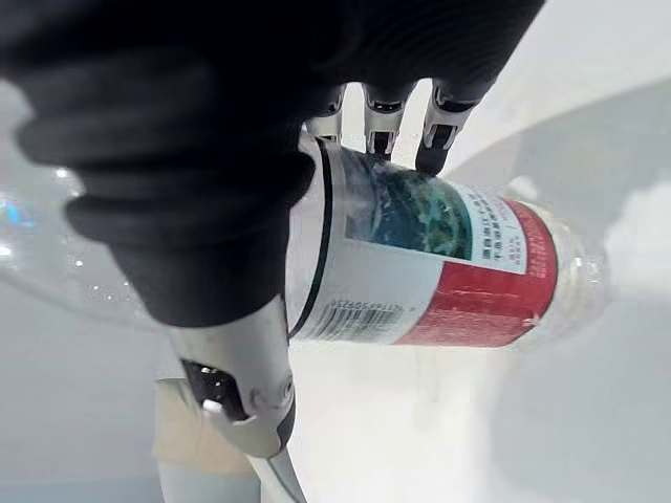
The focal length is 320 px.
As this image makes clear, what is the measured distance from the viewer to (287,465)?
111 millimetres

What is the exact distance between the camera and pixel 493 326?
4.58 inches

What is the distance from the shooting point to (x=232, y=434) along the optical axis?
0.248 ft

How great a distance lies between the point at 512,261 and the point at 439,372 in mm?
88

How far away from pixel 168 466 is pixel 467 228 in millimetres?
1243

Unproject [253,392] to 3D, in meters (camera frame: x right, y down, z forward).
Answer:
(-0.016, 0.028, 0.069)

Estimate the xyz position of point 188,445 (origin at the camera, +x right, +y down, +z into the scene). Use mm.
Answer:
(-368, 492, 851)

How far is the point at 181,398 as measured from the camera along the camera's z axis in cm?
82.4

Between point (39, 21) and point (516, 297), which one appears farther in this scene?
point (516, 297)

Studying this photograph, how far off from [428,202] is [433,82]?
35 millimetres

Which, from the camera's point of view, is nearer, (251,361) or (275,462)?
(251,361)

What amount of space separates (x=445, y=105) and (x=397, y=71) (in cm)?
4.7

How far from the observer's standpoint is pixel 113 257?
0.05 meters

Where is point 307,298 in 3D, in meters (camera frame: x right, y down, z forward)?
(-0.005, 0.011, 0.094)

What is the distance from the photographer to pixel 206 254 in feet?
0.17

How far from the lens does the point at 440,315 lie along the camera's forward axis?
10.9cm

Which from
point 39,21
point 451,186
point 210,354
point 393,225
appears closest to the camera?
point 39,21

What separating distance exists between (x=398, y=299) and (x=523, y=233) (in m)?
0.06

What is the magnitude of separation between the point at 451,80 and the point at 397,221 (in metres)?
0.04

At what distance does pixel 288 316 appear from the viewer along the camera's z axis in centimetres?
9.6

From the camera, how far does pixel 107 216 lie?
48mm

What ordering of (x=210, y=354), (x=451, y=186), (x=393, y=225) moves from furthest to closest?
(x=451, y=186) > (x=393, y=225) > (x=210, y=354)

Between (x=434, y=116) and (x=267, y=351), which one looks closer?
(x=267, y=351)
